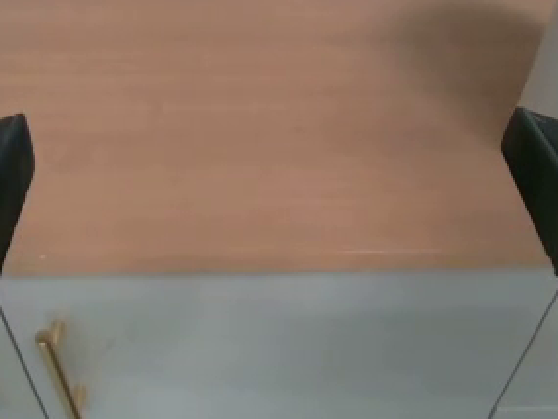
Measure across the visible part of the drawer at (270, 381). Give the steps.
True size ≈ 39.5 cm
Edge pixels: (35, 385), (507, 377)
Size in pixels = √((507 − 35)² + (385 − 377)²) = 472 px
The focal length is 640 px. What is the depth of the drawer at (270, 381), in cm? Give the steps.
Depth = focal length × true size ÷ size in pixels = 640 × 39.5 ÷ 472 = 53.6 cm
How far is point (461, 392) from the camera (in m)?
0.56
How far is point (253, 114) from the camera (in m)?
0.50
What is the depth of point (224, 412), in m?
0.57
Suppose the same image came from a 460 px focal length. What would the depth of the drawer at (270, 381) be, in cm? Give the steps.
Depth = focal length × true size ÷ size in pixels = 460 × 39.5 ÷ 472 = 38.5 cm
